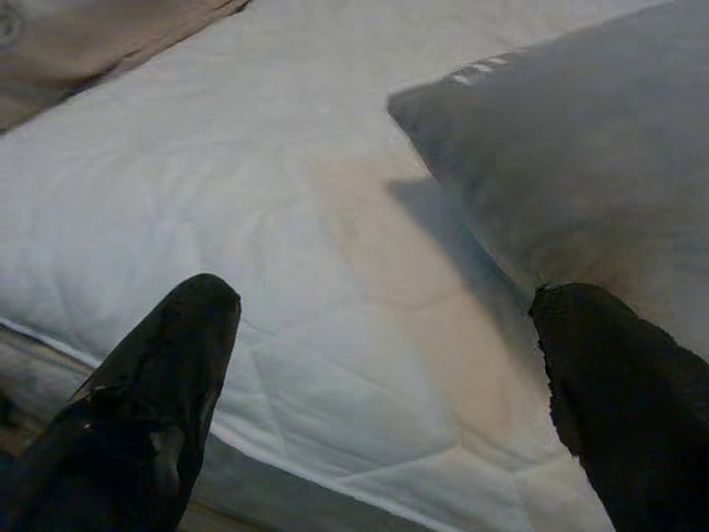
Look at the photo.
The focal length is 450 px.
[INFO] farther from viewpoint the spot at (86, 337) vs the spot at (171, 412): spot at (86, 337)
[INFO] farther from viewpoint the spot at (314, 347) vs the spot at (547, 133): spot at (314, 347)
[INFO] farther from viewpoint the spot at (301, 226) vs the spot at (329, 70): spot at (329, 70)
